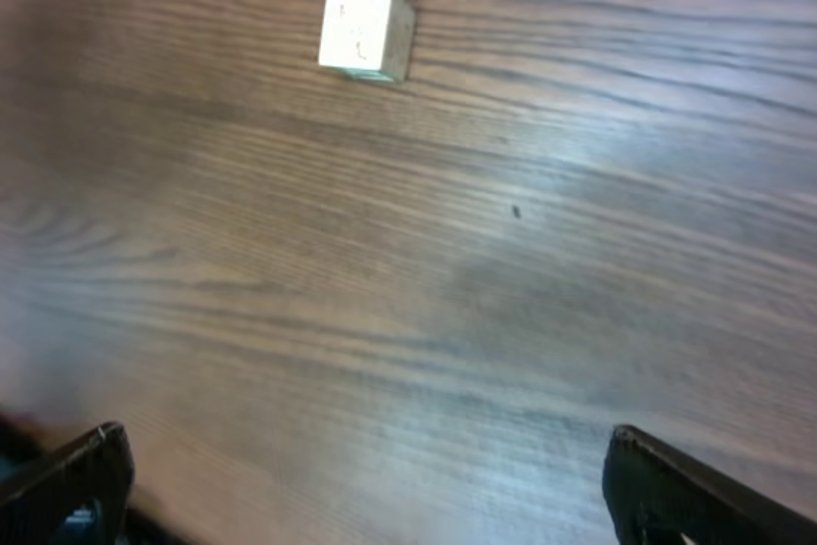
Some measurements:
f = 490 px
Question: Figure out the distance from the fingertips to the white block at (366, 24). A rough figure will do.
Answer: Around 7 inches

